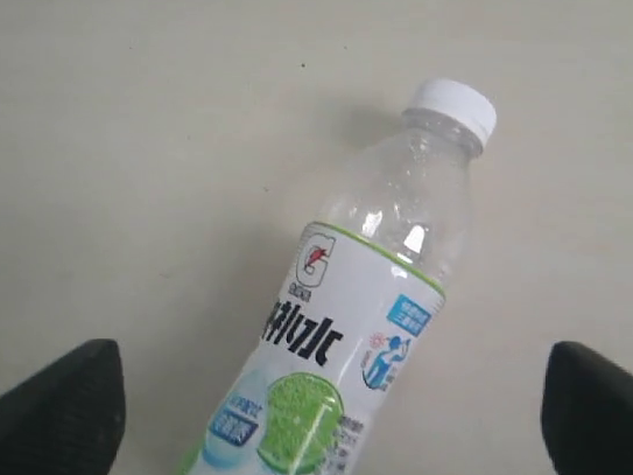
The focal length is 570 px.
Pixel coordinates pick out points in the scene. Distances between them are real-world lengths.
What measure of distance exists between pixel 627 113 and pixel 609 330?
10.9cm

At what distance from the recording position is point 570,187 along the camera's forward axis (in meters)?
0.280

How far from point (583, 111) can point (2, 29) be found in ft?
1.411

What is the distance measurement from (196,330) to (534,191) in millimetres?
195

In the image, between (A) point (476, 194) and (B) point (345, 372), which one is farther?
(A) point (476, 194)

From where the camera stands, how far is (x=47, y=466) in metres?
0.092

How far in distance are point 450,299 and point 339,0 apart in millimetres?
204

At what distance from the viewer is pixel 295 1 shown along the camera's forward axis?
1.225 ft

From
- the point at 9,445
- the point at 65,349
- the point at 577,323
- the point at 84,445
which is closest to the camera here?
the point at 9,445

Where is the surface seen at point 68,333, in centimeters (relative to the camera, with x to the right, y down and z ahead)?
(-14.8, 5.7, 35.2)

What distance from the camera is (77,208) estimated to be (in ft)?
1.245

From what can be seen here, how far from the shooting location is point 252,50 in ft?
1.222

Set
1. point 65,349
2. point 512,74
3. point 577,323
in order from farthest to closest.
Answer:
point 65,349 → point 512,74 → point 577,323

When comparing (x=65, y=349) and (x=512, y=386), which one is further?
(x=65, y=349)

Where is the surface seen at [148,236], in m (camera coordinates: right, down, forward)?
(-0.102, -0.001, 0.355)

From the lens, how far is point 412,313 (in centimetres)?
23.4

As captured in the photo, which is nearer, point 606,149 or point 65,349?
point 606,149

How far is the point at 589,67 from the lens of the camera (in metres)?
0.295

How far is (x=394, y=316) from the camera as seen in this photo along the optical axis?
0.231m

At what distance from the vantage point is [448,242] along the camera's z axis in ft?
0.819

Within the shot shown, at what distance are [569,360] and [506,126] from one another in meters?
0.216

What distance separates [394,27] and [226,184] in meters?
0.138

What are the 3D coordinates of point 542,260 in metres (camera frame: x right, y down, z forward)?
(0.108, 0.011, 0.274)
